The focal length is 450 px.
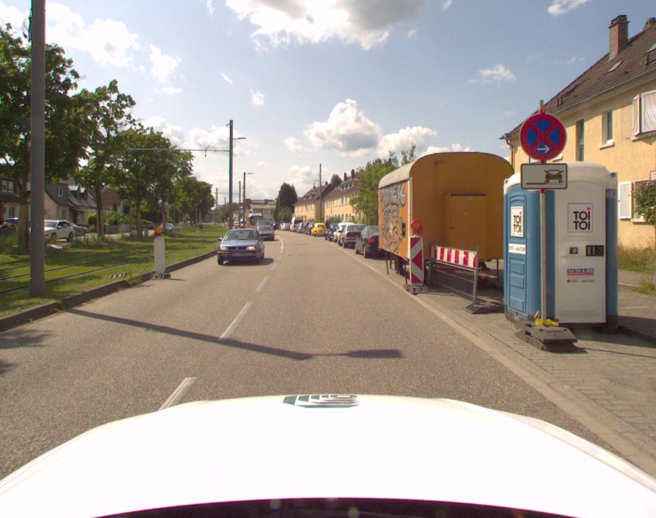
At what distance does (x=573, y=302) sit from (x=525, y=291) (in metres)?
0.60

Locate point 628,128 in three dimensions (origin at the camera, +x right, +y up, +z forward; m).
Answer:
(10.87, 4.71, 16.55)

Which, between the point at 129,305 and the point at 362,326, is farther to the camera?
the point at 129,305

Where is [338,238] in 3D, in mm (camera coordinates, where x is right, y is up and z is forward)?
(631, 1518, 32819)

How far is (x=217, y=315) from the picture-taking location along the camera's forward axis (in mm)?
7658

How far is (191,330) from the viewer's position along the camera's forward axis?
657 centimetres

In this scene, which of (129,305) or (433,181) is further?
(433,181)

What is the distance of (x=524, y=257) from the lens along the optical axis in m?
6.44

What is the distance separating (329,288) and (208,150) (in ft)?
96.3

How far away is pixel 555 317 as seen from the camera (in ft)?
20.4

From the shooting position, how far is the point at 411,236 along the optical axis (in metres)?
10.3

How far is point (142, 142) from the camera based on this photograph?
3906 centimetres

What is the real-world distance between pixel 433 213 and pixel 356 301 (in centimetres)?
293

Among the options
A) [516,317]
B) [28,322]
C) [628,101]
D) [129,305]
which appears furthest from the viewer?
[628,101]

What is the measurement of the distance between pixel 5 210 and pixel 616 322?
5222cm

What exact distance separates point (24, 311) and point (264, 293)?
4.45 metres

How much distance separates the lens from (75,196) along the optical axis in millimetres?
63054

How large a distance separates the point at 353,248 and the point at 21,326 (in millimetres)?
19780

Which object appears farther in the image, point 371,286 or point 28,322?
point 371,286

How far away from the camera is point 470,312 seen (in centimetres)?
761

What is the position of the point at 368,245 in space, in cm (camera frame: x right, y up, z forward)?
(166, 58, 1912)

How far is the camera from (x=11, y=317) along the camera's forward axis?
6987 millimetres

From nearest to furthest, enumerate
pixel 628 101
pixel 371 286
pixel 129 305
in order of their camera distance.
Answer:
pixel 129 305, pixel 371 286, pixel 628 101
